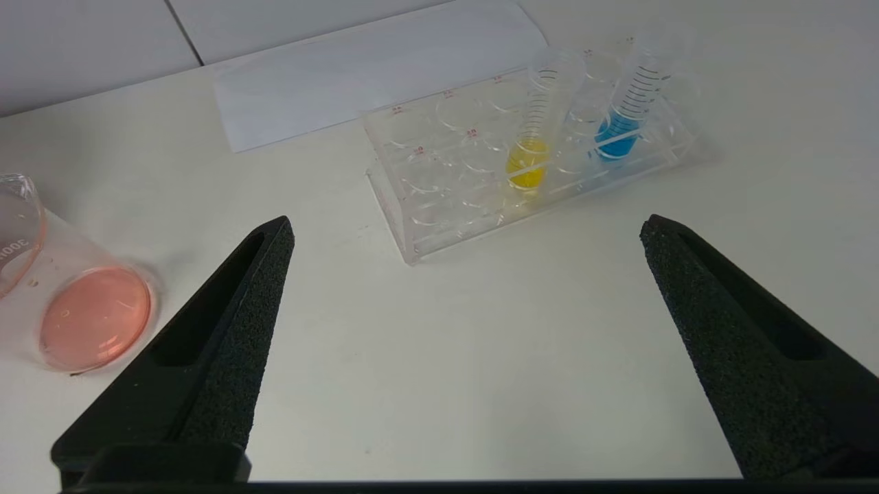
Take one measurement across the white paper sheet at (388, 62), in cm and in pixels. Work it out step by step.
Physical span ≈ 30.6 cm
Edge pixels: (220, 109), (532, 23)
Apparent span = √((532 - 220)² + (109 - 23)²) = 324 px
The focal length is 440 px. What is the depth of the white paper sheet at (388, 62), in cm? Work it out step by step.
Distance = focal length × physical span / apparent span = 440 × 30.6 / 324 = 41.6 cm
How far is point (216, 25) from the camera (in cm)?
38.7
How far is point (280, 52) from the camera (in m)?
0.412
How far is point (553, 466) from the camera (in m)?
0.262
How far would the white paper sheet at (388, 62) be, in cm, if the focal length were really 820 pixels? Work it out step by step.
Distance = focal length × physical span / apparent span = 820 × 30.6 / 324 = 77.4 cm
